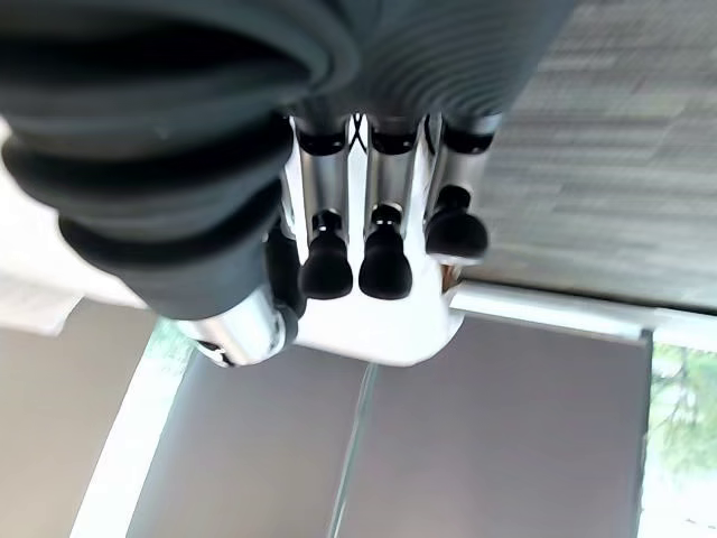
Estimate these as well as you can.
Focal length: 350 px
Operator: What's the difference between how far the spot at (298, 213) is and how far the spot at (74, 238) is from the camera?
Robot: 0.132 m
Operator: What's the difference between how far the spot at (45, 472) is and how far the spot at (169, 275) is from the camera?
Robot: 1.516 m
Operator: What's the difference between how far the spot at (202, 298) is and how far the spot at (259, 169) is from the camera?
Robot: 0.024 m
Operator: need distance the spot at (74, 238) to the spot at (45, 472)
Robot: 2.170 m
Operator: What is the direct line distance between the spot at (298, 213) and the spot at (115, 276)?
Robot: 0.134 m
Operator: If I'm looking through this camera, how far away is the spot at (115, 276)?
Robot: 0.079 m
